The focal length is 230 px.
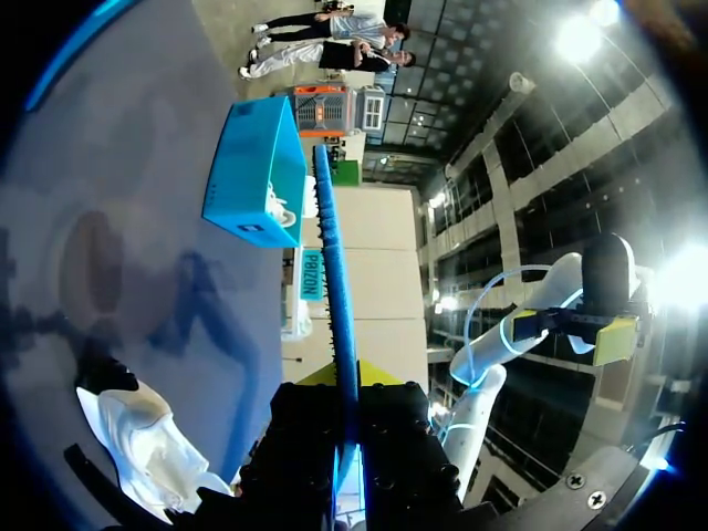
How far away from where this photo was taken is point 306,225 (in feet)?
8.470

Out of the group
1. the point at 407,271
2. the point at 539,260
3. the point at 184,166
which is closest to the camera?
the point at 184,166

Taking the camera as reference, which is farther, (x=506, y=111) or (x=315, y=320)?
(x=506, y=111)

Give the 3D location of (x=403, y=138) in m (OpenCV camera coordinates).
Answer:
(1.788, -4.631, 7.146)

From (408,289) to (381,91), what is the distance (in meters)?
2.462

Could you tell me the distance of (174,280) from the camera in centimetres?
30.6

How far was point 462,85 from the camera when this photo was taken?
4.547m

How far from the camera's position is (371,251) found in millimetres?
2579

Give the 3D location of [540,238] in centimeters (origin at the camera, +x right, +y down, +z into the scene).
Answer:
(423.2, -73.0, 397.5)

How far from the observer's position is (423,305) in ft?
7.828

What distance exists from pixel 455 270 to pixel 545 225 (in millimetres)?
3496

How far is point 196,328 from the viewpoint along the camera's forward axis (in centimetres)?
36.7

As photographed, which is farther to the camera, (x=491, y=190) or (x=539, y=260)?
(x=491, y=190)

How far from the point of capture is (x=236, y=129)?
39.8 centimetres

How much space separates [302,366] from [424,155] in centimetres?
816.5

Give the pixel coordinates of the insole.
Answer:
(333,254)

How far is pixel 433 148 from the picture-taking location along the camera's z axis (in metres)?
7.461

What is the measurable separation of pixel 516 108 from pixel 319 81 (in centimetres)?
510.1
